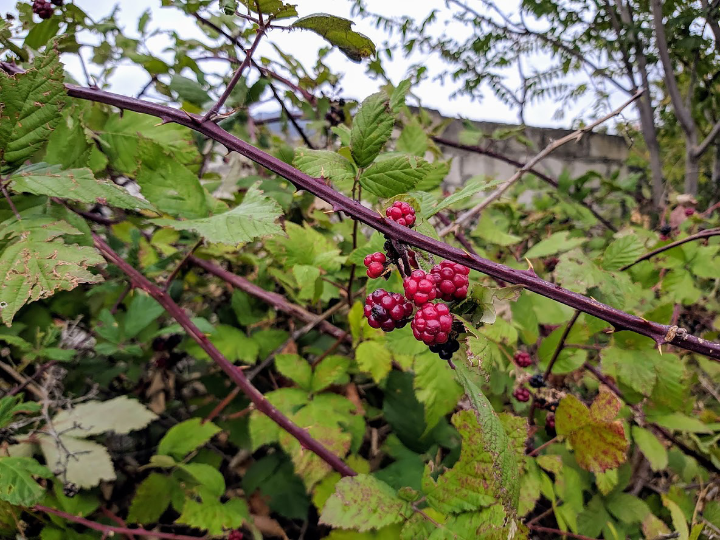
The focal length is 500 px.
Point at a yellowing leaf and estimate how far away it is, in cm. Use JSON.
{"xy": [364, 505], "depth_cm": 25.1}
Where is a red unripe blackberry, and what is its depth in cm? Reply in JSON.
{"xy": [432, 324], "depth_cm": 17.9}
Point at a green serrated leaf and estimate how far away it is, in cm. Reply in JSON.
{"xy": [73, 186], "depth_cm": 22.3}
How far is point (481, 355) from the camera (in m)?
0.18
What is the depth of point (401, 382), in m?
0.37
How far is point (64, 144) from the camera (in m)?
0.28
